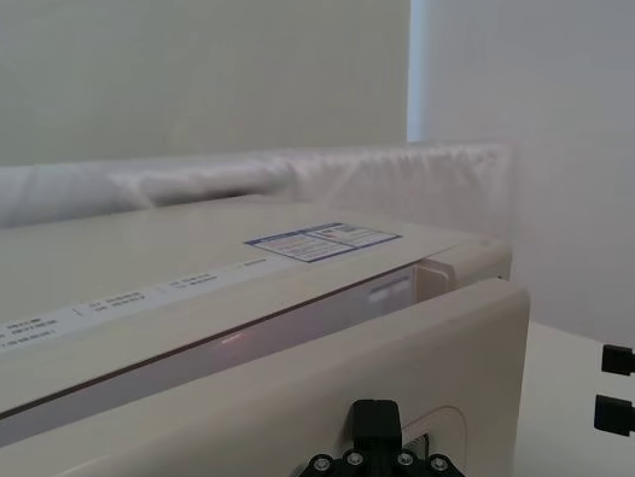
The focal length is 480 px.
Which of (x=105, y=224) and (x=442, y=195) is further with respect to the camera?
(x=442, y=195)

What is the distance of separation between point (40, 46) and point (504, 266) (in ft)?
1.58

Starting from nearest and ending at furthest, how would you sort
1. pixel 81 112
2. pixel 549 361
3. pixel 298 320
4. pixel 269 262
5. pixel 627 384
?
pixel 298 320 < pixel 269 262 < pixel 81 112 < pixel 627 384 < pixel 549 361

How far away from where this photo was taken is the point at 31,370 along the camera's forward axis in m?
0.17

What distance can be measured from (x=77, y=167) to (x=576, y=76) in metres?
0.78

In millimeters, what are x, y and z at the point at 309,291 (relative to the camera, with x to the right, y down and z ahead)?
(-3, 26, 232)

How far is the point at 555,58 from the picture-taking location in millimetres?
808

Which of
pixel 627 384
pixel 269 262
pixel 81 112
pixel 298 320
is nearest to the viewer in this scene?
pixel 298 320

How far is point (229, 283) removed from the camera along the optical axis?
0.802 feet

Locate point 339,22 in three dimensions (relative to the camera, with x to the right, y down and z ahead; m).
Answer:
(0.037, -0.355, 0.786)

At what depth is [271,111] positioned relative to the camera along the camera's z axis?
717 mm

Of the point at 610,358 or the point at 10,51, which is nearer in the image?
the point at 610,358

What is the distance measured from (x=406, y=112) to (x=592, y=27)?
0.35m

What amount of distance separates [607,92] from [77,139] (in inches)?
31.12

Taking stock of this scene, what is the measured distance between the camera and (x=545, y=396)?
573 mm

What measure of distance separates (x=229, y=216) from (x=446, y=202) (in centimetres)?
49.4

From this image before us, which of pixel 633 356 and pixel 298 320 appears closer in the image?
pixel 298 320

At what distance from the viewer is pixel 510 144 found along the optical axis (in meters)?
0.89

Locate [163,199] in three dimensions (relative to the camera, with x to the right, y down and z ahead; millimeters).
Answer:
(-144, -36, 461)

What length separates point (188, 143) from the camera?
0.63 meters

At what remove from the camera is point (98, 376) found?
0.551 ft

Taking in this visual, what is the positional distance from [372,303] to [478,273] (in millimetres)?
84

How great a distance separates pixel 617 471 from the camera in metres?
0.45
